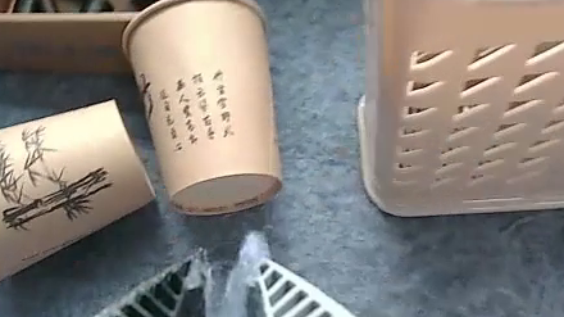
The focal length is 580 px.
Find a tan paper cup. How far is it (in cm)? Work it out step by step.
Location: (16, 191)
Endpoints: (10, 127), (63, 247)
Apparent span = sqrt((63 - 10)**2 + (247 - 127)**2) = 131 px
True span ~ 5.9 cm
Distance from the camera = focal length * true span / apparent span = 580 * 5.9 / 131 = 26.1 cm
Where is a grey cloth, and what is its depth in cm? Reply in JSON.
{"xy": [514, 312], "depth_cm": 24.7}
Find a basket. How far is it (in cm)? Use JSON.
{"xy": [503, 102], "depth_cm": 18.1}
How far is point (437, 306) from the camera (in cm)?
25.3
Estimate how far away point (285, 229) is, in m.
0.281
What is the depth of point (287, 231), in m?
0.280
